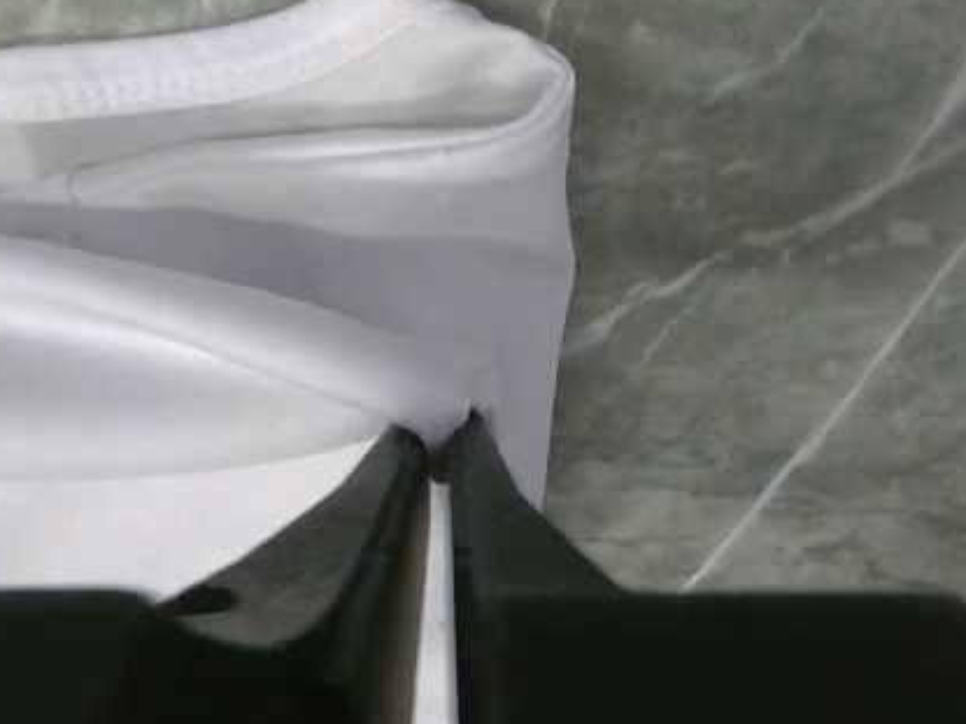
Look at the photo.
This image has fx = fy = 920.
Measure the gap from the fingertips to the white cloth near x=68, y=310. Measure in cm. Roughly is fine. It measures 7 cm.
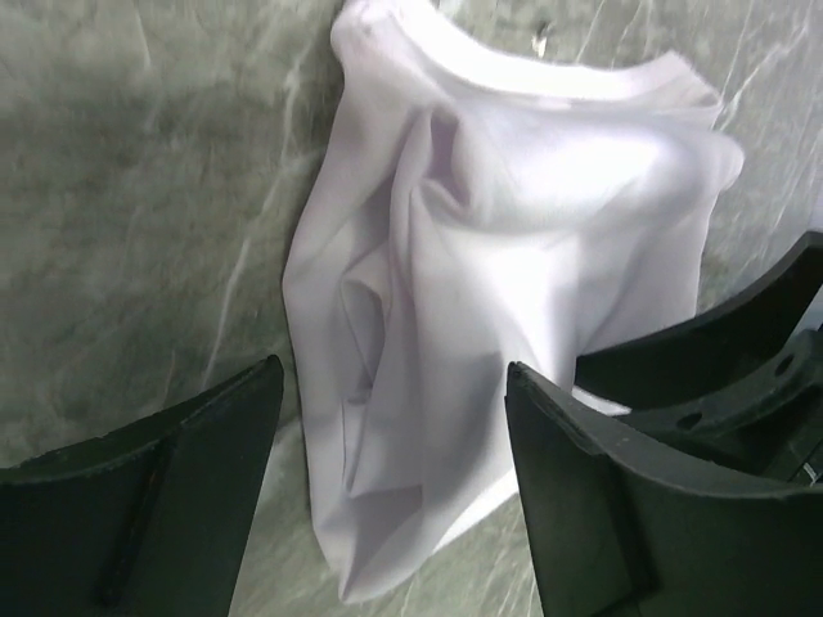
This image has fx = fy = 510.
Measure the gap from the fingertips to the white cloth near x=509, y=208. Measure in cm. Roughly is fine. It measures 6 cm.
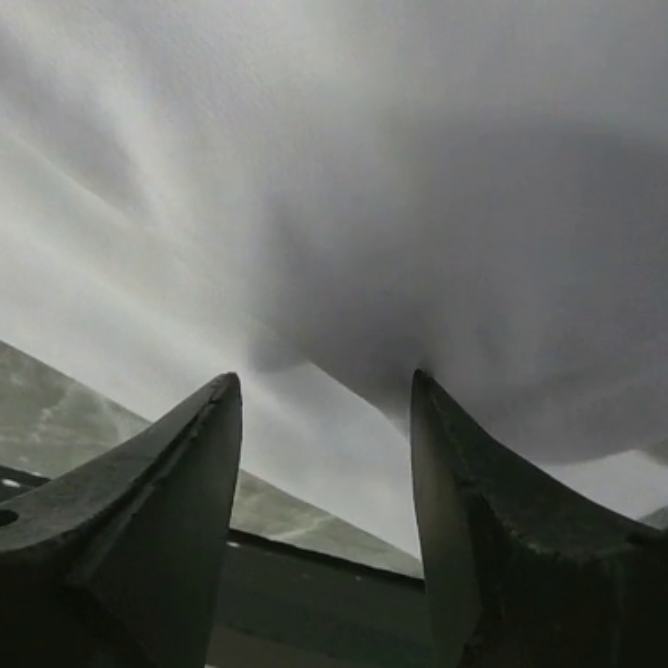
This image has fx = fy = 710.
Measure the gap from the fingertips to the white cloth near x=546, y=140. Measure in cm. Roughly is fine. It measures 7 cm.
